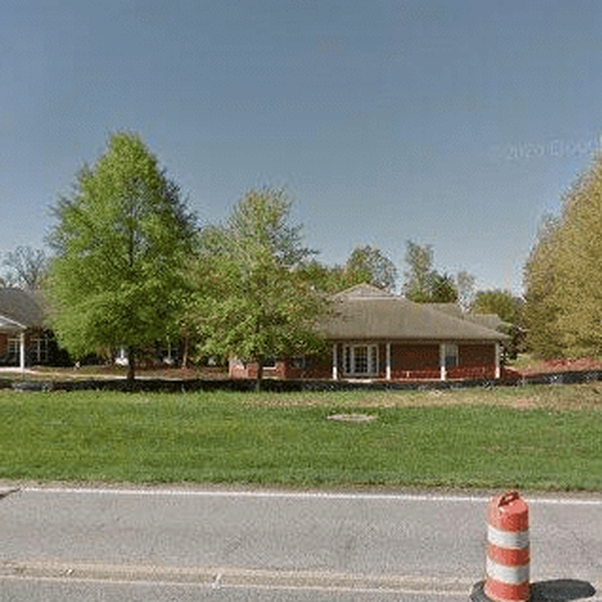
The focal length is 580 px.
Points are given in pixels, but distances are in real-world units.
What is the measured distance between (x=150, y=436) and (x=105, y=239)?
47.5 ft

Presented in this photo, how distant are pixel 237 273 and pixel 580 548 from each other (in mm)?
19918

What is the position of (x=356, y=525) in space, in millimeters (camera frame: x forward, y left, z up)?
(6773, -679, -2705)

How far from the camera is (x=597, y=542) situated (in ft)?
20.1

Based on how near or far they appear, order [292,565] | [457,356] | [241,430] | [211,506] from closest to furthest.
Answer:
[292,565] < [211,506] < [241,430] < [457,356]

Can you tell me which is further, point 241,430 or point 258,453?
point 241,430

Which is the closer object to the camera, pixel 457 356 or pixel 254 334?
pixel 254 334

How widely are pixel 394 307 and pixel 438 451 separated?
2507 cm

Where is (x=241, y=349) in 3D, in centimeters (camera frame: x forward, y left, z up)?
(2390, 243, -208)

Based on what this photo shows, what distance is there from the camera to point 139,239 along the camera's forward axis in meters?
25.5

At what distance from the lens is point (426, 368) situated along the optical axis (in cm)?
3323

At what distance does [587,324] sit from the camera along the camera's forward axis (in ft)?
94.3

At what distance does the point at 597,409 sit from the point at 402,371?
53.4 feet

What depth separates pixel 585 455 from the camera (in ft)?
34.9

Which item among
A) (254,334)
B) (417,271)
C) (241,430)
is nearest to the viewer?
(241,430)

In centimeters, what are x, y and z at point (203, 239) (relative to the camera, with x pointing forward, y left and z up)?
(2622, 434, 268)

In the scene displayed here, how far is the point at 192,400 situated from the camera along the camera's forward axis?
63.1ft

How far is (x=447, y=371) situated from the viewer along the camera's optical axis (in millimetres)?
32876

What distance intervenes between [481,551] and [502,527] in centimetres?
143

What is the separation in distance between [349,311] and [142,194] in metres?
15.0

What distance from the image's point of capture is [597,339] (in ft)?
98.8

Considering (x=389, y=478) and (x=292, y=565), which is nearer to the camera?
(x=292, y=565)

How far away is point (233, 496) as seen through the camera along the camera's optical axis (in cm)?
798
